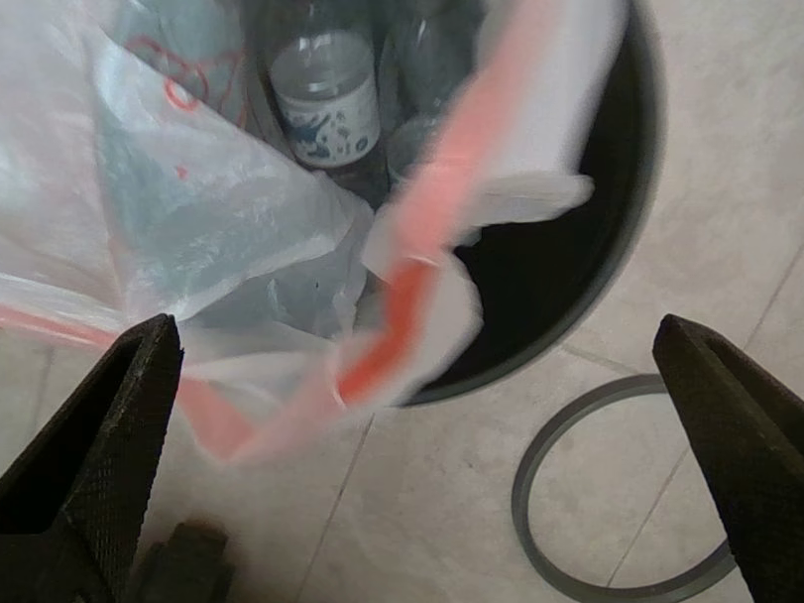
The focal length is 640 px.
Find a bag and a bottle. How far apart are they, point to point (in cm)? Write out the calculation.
Bag: at (13, 181), depth: about 52.1 cm
Bottle: at (330, 120), depth: about 39.4 cm
Gap across the image: about 26.9 cm
Depth gap = 52.1 - 39.4 = 12.7 cm
Straight-line distance = sqrt(gap across the image^2 + depth gap^2) = sqrt(26.9^2 + 12.7^2) = 29.7 cm
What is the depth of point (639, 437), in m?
0.628
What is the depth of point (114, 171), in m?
0.284
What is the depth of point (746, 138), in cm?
53.7
